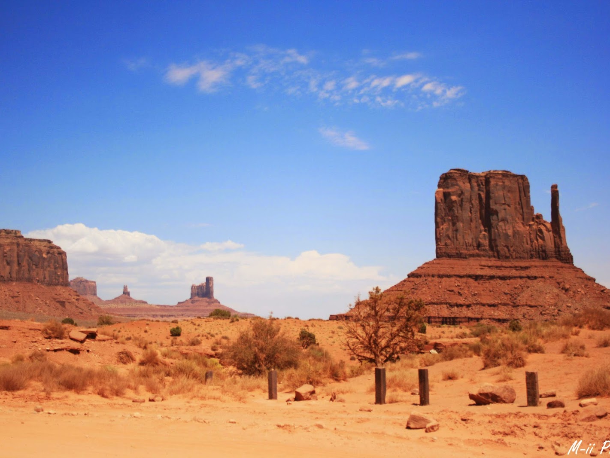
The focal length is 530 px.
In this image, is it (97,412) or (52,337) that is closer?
(97,412)

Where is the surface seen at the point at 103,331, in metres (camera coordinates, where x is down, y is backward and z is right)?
(6.73, -34.66, -13.23)

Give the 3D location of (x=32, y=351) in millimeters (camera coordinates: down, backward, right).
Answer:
(4908, -21152, -10936)

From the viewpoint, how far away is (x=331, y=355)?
3544cm

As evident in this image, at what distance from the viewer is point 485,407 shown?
42.2ft

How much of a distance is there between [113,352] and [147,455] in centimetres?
1697

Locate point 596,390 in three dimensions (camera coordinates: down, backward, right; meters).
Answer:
(3.70, -12.32, 6.66)

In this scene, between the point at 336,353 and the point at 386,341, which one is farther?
the point at 336,353

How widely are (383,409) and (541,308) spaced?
7432cm

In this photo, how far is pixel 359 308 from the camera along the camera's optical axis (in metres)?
23.4

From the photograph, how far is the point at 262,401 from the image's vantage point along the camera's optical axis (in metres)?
15.6

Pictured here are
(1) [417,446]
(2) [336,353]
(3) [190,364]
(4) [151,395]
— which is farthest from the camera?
(2) [336,353]

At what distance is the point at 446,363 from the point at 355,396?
7768 millimetres

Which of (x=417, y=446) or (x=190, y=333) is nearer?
(x=417, y=446)

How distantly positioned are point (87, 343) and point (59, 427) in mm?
14684

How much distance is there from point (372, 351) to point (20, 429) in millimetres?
15772

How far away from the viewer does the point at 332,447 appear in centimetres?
946

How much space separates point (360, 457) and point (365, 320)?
14.5 metres

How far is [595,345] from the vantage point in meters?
19.7

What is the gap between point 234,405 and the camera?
1449 cm

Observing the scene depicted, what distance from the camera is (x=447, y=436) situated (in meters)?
10.0

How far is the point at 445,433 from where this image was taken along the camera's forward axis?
33.5 feet

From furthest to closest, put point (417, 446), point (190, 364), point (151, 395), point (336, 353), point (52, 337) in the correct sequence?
point (336, 353), point (52, 337), point (190, 364), point (151, 395), point (417, 446)
